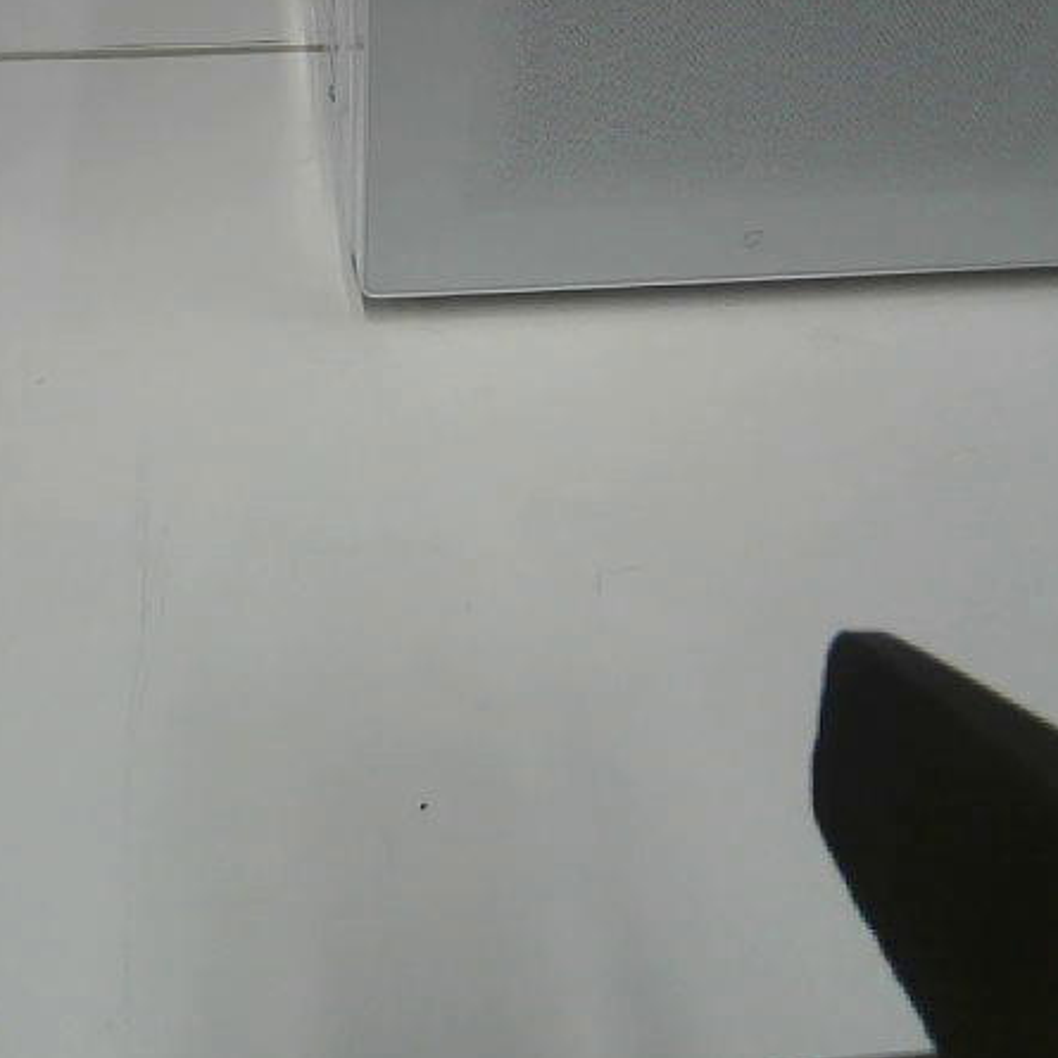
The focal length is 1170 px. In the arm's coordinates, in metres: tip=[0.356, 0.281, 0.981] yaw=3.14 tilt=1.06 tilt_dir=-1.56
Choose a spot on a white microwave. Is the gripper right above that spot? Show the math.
White microwave: pixel (721, 110)
Going straight down, the gripper lands: below the image
Offset right in the image ≈ 0.148 m
Offset up in the image ≈ 0.356 m
Image right, in the arm's axes = (cos(yaw), sin(yaw)) = (cos(3.14), sin(3.14)) = (-1.000, 0.002)
Image up, in the arm's axes = (-sin(yaw), cos(yaw)) = (-0.002, -1.000)
Move = offset right × image right + offset up × image up = 0.148 × (-1.000, 0.002) + 0.356 × (-0.002, -1.000) = (-0.149, -0.356) m
Goal = tip + move = (0.356, 0.281) + (-0.149, -0.356) = (0.207, -0.075) m
Length of the move = √((-0.149)² + (-0.356)²) = 0.386 m
Lined up (within 0.02 m)? 0.386 ≥ 0.02, so no
